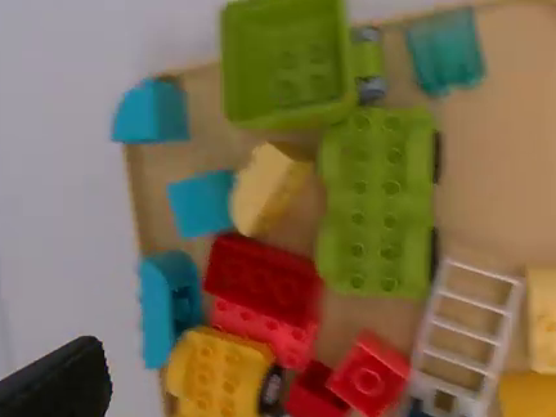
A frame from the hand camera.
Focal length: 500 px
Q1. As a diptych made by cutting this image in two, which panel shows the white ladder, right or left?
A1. Right.

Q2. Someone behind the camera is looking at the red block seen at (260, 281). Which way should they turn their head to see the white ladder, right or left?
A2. Right.

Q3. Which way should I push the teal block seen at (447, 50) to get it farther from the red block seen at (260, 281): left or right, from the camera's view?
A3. Right.

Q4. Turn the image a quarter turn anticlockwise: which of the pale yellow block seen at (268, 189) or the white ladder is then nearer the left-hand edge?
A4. The pale yellow block.

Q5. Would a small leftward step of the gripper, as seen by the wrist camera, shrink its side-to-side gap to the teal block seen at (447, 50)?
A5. No.

